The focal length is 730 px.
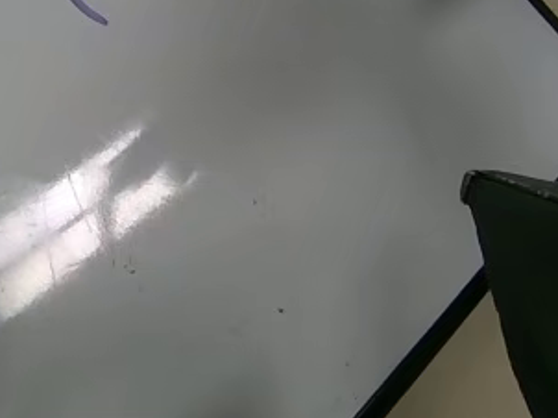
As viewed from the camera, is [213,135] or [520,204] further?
[213,135]

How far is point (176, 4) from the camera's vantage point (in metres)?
0.18

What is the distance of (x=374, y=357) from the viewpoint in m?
0.17

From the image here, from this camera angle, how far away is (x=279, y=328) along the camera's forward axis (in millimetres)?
161

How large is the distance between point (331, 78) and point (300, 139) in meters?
0.02

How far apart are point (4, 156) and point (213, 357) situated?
6.0cm

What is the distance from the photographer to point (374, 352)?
0.549 feet

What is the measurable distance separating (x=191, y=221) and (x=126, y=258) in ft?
0.06

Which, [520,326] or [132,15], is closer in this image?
[520,326]

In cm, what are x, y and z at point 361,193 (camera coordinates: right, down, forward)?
(1.9, -0.4, 18.2)

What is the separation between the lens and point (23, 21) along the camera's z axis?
156mm

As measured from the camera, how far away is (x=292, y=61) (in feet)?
0.62

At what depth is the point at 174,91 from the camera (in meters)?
0.17

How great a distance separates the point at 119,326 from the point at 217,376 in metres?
0.02

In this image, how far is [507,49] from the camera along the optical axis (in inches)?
8.89

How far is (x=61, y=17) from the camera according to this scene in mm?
162

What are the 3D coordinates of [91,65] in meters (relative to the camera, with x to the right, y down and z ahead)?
(-0.043, -0.033, 0.161)

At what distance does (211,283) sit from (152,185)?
25 millimetres

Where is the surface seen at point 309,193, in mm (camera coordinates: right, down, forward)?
(7, -4, 176)

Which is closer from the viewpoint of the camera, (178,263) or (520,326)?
(520,326)

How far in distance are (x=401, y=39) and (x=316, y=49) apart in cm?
2.9
